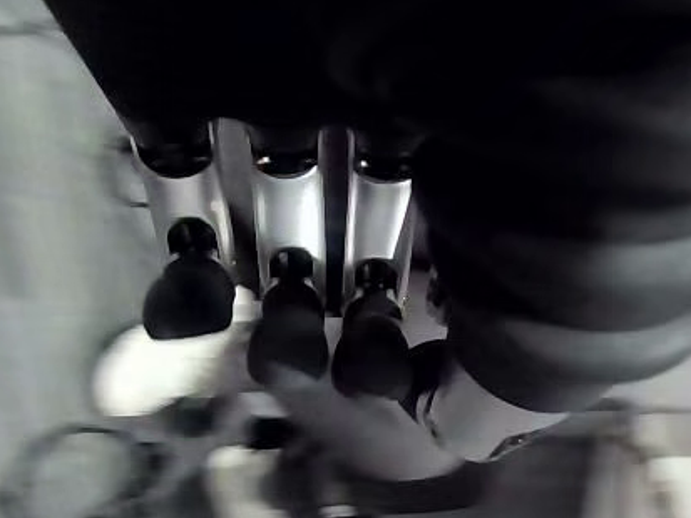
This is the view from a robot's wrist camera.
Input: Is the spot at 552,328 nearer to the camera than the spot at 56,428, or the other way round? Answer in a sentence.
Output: Depth-wise, of the spot at 56,428 and the spot at 552,328, the nearer is the spot at 552,328.
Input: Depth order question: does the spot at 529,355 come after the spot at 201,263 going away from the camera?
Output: no
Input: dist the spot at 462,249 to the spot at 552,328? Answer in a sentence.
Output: The real-world distance between the spot at 462,249 and the spot at 552,328 is approximately 19 millimetres.
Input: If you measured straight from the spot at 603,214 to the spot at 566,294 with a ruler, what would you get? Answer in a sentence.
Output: A straight line from the spot at 603,214 to the spot at 566,294 would be 14 millimetres long.
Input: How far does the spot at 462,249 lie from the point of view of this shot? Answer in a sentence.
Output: Measured from the camera, the spot at 462,249 is 77 millimetres away.
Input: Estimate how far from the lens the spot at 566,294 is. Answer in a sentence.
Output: The scene depth at the spot at 566,294 is 71 millimetres.
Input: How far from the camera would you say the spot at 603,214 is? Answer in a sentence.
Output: Measured from the camera, the spot at 603,214 is 61 millimetres away.
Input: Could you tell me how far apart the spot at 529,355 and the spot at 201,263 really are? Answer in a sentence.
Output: From the spot at 529,355 to the spot at 201,263 it is 76 millimetres.
